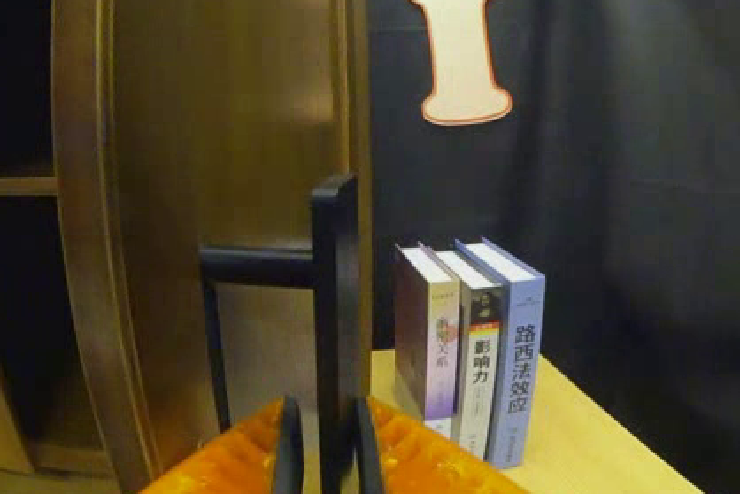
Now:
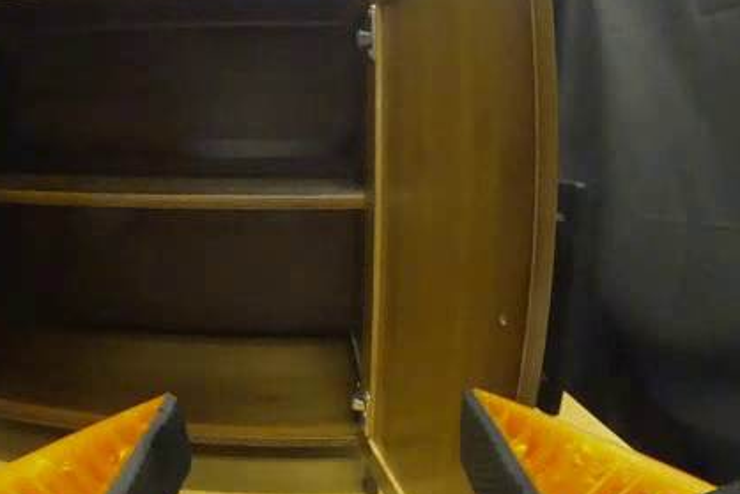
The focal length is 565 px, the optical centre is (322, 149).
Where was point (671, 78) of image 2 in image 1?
[683, 27]
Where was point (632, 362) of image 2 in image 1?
[649, 348]
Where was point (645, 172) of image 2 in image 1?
[655, 133]
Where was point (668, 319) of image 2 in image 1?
[683, 300]
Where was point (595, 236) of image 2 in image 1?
[600, 205]
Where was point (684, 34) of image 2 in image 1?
out of view
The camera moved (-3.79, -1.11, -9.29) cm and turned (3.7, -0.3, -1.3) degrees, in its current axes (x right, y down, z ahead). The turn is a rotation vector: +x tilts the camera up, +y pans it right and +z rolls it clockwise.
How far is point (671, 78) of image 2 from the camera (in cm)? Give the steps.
In image 1: (683, 27)
Lens distortion: too large to triangulate
Depth ~ 70.1 cm
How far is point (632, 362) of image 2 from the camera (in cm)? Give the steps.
In image 1: (649, 348)
Lens distortion: too large to triangulate
Depth ~ 68.6 cm
